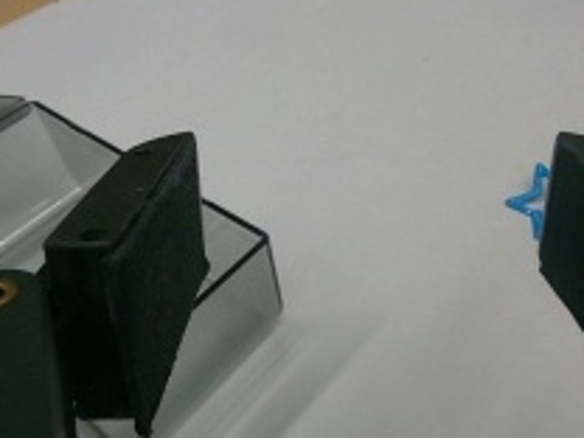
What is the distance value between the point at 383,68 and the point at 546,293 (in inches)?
5.77

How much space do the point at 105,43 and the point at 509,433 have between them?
30.2cm

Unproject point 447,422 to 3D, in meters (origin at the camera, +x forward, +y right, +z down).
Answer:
(0.170, 0.044, 0.057)

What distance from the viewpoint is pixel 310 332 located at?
0.651 feet

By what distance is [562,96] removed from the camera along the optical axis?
10.24 inches

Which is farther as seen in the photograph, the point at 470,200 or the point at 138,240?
the point at 470,200

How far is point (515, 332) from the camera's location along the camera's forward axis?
0.185 meters

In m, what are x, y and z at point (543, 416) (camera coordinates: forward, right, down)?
(0.166, 0.070, 0.055)

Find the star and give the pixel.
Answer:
(532, 200)

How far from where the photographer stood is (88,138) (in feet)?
0.697

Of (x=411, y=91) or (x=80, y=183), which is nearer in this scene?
(x=80, y=183)

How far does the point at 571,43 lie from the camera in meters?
0.287

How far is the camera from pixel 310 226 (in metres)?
0.231

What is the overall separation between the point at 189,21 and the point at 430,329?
0.822ft

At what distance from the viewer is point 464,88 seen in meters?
0.274

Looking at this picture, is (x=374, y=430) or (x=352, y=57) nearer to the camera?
(x=374, y=430)

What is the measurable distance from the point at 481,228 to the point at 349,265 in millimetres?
50

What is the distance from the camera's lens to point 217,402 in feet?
0.613
